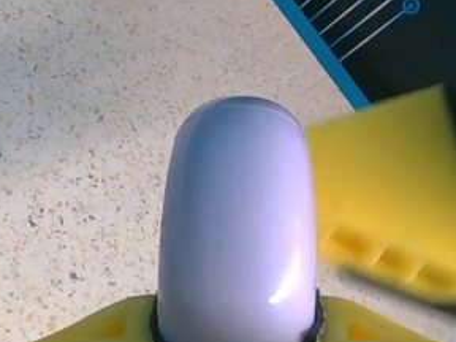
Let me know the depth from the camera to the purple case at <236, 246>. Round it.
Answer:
I'd estimate 7 cm.
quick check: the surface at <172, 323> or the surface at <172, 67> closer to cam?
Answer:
Should be the surface at <172, 323>.
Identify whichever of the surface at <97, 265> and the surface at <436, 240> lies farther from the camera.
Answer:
The surface at <97, 265> is the more distant one.
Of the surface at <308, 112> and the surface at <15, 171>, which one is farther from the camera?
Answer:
Probably the surface at <308, 112>.
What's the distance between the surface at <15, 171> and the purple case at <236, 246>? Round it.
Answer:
Around 24 cm.
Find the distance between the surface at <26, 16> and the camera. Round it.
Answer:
I'd say 35 cm.
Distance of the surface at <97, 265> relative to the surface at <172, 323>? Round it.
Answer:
Approximately 23 cm.
